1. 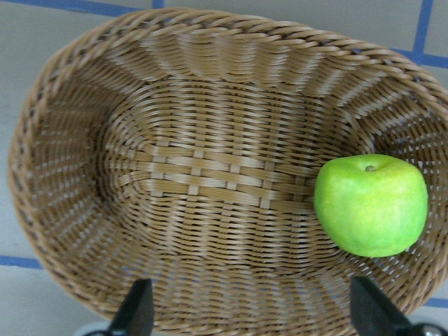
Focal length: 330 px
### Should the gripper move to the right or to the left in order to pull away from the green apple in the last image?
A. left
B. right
A.

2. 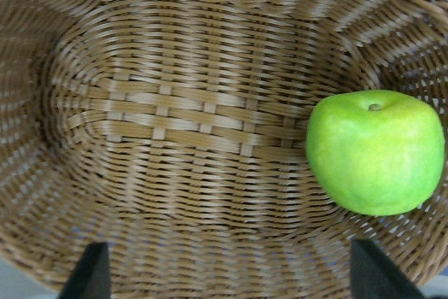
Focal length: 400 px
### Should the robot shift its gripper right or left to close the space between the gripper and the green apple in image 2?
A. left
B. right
B.

